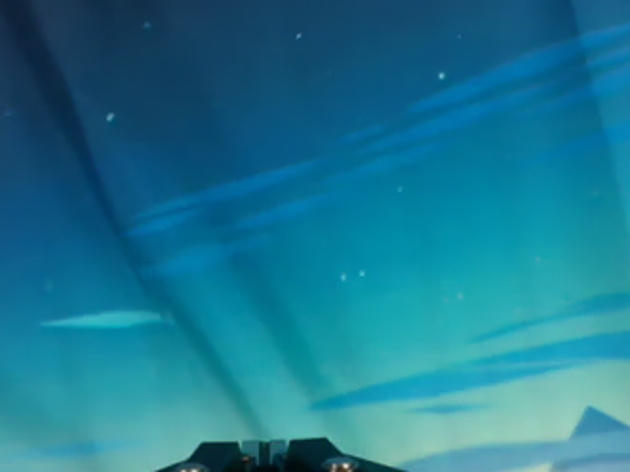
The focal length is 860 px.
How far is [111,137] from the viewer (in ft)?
1.216

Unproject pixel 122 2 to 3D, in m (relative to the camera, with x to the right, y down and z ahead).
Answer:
(-0.083, -0.101, 0.367)

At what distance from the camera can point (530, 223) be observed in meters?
0.370

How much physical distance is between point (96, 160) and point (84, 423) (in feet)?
0.381

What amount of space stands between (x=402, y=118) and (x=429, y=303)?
80 mm

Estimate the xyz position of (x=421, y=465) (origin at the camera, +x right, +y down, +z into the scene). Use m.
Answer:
(0.046, 0.099, 0.376)

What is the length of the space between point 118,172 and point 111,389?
0.096m

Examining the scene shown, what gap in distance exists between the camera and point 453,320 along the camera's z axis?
0.373 metres

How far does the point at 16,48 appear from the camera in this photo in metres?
0.369

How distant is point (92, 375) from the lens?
37.6 centimetres

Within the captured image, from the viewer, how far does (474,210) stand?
1.214 ft

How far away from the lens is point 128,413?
1.236ft

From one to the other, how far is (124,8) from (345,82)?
0.101 meters

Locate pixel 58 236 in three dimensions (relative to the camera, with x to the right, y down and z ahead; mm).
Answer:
(-113, 0, 373)

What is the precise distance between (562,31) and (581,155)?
0.052m

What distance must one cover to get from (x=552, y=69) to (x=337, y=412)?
17.2cm

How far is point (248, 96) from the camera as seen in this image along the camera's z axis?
36.9cm

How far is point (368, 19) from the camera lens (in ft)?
1.201
